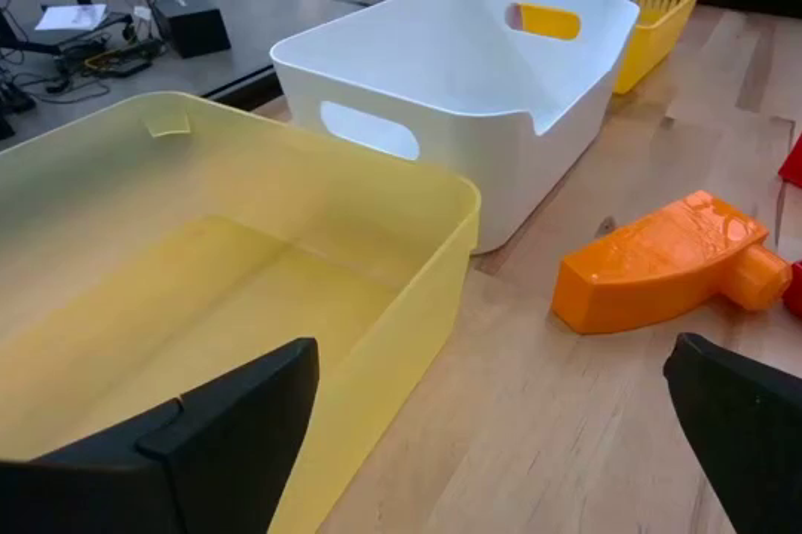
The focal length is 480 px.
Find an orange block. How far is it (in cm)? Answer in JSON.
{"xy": [661, 266], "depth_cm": 19.9}
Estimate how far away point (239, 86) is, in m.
0.365
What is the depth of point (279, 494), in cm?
9.0
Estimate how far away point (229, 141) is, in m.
0.234
